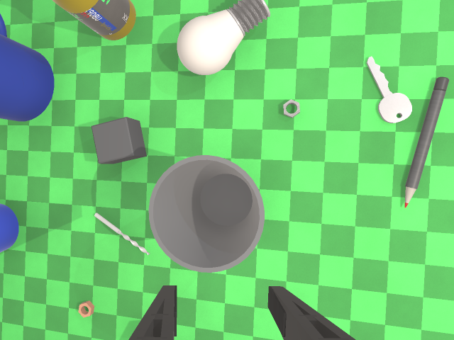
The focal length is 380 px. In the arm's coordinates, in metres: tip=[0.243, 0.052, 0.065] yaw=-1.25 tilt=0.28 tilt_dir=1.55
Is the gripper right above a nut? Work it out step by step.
Nut: pixel (294, 103)
Where the gripper would land: (250, 231)
Offset right in the image ≈ 0.029 m
Offset up in the image ≈ 0.097 m
Image right, in the arm's axes = (cos(yaw), sin(yaw)) = (cos(-1.25), sin(-1.25)) = (0.315, -0.949)
Image up, in the arm's axes = (-sin(yaw), cos(yaw)) = (0.949, 0.315)
Move = offset right × image right + offset up × image up = 0.029 × (0.315, -0.949) + 0.097 × (0.949, 0.315) = (0.101, 0.003) m
Target = tip + move = (0.243, 0.052) + (0.101, 0.003) = (0.344, 0.055) m
Length of the move = √(0.101² + 0.003²) = 0.101 m
Lined up (within 0.02 m)? 0.101 ≥ 0.02, so no
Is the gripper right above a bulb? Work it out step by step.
Bulb: pixel (218, 35)
Where the gripper would land: (250, 231)
Offset right in the image ≈ -0.029 m
Offset up in the image ≈ 0.144 m
Image right, in the arm's axes = (cos(yaw), sin(yaw)) = (cos(-1.25), sin(-1.25)) = (0.315, -0.949)
Image up, in the arm's axes = (-sin(yaw), cos(yaw)) = (0.949, 0.315)
Move = offset right × image right + offset up × image up = -0.029 × (0.315, -0.949) + 0.144 × (0.949, 0.315) = (0.128, 0.073) m
Target = tip + move = (0.243, 0.052) + (0.128, 0.073) = (0.371, 0.125) m
Length of the move = √(0.128² + 0.073²) = 0.147 m
Lined up (within 0.02 m)? 0.147 ≥ 0.02, so no
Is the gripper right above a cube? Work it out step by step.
Cube: pixel (118, 141)
Where the gripper would land: (250, 231)
Offset right in the image ≈ -0.115 m
Offset up in the image ≈ 0.065 m
Image right, in the arm's axes = (cos(yaw), sin(yaw)) = (cos(-1.25), sin(-1.25)) = (0.315, -0.949)
Image up, in the arm's axes = (-sin(yaw), cos(yaw)) = (0.949, 0.315)
Move = offset right × image right + offset up × image up = -0.115 × (0.315, -0.949) + 0.065 × (0.949, 0.315) = (0.025, 0.130) m
Target = tip + move = (0.243, 0.052) + (0.025, 0.130) = (0.268, 0.182) m
Length of the move = √(0.025² + 0.130²) = 0.132 m
Lined up (within 0.02 m)? 0.132 ≥ 0.02, so no
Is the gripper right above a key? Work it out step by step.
Key: pixel (389, 99)
Where the gripper would land: (250, 231)
Offset right in the image ≈ 0.101 m
Offset up in the image ≈ 0.098 m
Image right, in the arm's axes = (cos(yaw), sin(yaw)) = (cos(-1.25), sin(-1.25)) = (0.315, -0.949)
Image up, in the arm's axes = (-sin(yaw), cos(yaw)) = (0.949, 0.315)
Move = offset right × image right + offset up × image up = 0.101 × (0.315, -0.949) + 0.098 × (0.949, 0.315) = (0.125, -0.065) m
Target = tip + move = (0.243, 0.052) + (0.125, -0.065) = (0.368, -0.013) m
Length of the move = √(0.125² + (-0.065)²) = 0.141 m
Lined up (within 0.02 m)? 0.141 ≥ 0.02, so no
